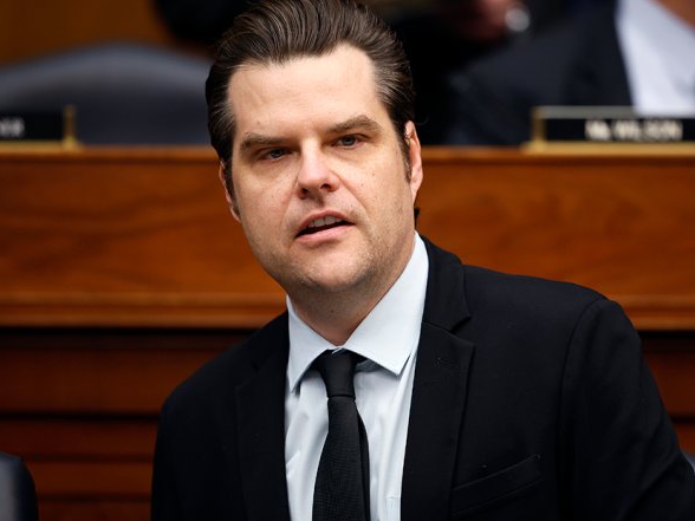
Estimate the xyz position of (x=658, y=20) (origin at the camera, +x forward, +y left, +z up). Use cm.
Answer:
(575, -66, 51)

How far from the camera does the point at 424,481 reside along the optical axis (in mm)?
2706

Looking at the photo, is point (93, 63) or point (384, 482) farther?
point (93, 63)

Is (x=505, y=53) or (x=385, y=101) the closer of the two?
(x=385, y=101)

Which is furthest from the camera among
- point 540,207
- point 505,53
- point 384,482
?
point 505,53

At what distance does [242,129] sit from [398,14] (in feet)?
11.2

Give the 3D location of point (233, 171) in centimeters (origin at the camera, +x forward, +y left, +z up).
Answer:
(293, 12, 10)

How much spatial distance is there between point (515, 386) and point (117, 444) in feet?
4.68

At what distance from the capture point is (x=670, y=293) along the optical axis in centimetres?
407

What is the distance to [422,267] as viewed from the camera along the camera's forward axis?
3.01 meters

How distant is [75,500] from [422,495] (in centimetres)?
151

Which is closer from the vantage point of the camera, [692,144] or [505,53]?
[692,144]

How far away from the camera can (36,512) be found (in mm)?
2728

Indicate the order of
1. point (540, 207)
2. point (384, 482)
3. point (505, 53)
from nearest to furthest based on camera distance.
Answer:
point (384, 482) < point (540, 207) < point (505, 53)

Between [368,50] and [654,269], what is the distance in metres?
1.31

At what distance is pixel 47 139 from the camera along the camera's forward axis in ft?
14.4

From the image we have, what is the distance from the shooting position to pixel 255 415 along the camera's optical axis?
291 centimetres

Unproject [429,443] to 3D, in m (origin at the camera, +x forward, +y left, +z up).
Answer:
(2.74, -0.08, -0.19)

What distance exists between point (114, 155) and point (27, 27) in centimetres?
375

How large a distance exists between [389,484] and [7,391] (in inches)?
59.0

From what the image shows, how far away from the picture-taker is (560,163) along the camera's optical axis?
417cm

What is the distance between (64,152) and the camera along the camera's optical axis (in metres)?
4.27

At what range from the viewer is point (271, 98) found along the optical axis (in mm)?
2773
